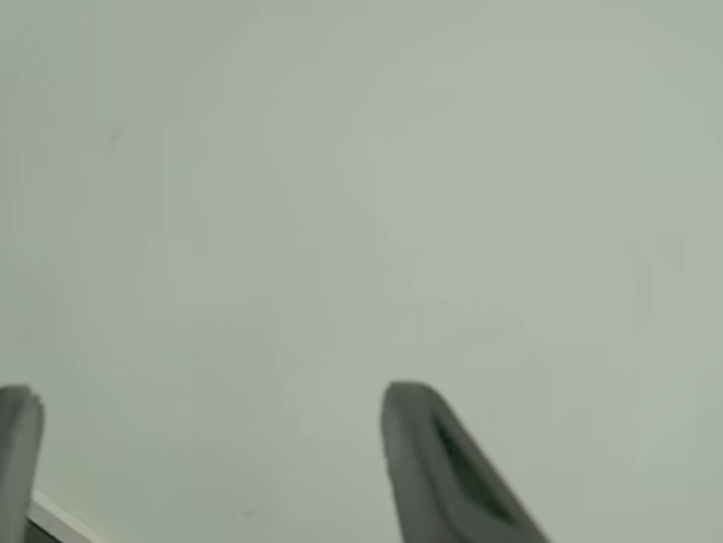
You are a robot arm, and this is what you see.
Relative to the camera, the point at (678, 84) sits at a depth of 67.3 centimeters.
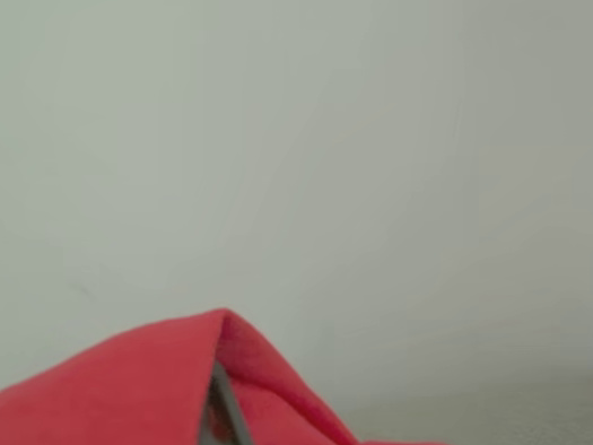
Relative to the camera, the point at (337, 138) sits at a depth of 74.6 centimeters.
